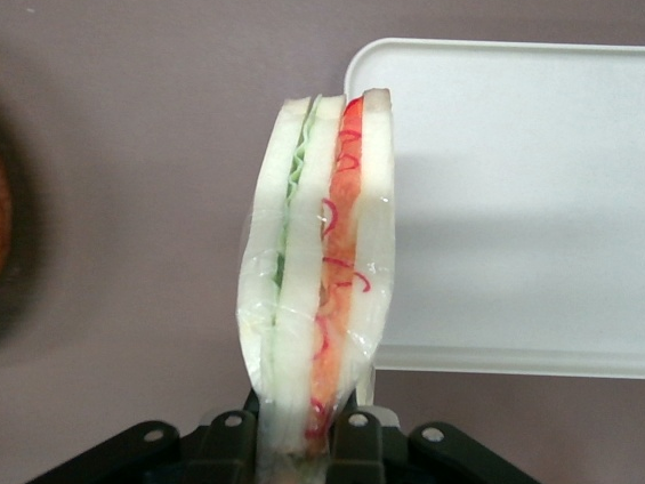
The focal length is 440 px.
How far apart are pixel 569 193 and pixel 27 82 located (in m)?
0.437

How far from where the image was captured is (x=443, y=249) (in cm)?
36.1

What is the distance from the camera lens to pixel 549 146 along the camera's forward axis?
337mm

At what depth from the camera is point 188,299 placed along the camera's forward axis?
0.391 meters

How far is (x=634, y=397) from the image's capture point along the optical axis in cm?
38.3

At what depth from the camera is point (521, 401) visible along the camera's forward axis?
392 mm

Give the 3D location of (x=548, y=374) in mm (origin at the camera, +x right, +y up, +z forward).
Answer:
(202, -119, 384)

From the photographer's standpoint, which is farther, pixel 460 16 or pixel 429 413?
pixel 429 413

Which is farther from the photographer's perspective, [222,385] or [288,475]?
[222,385]

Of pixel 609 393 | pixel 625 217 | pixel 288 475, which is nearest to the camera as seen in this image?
pixel 288 475

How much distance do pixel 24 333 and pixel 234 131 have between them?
0.267 meters

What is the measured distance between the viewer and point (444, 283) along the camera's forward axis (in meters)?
0.368

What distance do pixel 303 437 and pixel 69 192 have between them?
339 millimetres

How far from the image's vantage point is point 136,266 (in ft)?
1.268

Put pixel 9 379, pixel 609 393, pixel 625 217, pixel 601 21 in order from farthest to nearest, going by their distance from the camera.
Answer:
pixel 9 379 → pixel 609 393 → pixel 625 217 → pixel 601 21

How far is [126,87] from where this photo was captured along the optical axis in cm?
35.2

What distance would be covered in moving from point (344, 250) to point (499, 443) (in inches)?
14.13

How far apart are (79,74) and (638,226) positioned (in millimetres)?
462

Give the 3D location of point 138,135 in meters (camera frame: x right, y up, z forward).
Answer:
(-0.147, 0.085, 0.360)

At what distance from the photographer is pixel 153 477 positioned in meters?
0.104

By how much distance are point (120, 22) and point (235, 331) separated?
26.3cm

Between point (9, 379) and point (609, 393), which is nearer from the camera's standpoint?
point (609, 393)

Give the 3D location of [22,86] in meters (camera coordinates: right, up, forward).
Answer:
(-0.235, 0.122, 0.357)
